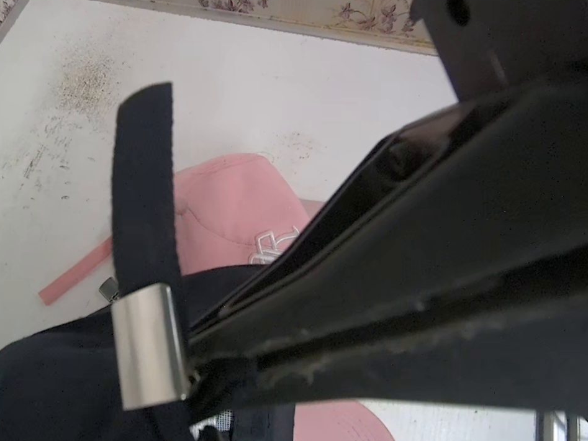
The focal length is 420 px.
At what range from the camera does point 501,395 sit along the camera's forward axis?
0.075 metres

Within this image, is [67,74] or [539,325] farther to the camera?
[67,74]

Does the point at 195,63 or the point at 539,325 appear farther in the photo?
the point at 195,63

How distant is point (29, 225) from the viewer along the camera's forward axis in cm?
42.3

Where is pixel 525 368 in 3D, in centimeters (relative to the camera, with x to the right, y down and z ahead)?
(3.3, 2.1, 7.3)

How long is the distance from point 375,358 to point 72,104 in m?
0.541

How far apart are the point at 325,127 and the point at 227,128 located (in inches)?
4.47

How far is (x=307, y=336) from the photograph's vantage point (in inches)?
3.10

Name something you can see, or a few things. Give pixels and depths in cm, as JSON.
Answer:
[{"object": "silver buckle", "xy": [149, 345], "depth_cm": 7.9}]

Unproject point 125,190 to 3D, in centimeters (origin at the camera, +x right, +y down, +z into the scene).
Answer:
(-3.8, -0.6, 8.7)

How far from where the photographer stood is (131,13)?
56.5 centimetres

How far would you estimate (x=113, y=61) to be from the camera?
527 millimetres

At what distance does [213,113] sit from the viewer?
501 mm

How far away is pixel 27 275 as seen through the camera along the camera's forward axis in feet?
1.314

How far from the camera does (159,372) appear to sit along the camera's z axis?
0.078 meters

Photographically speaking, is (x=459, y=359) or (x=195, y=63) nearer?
(x=459, y=359)

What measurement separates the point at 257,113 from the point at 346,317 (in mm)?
454

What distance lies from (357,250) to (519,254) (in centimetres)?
2.2
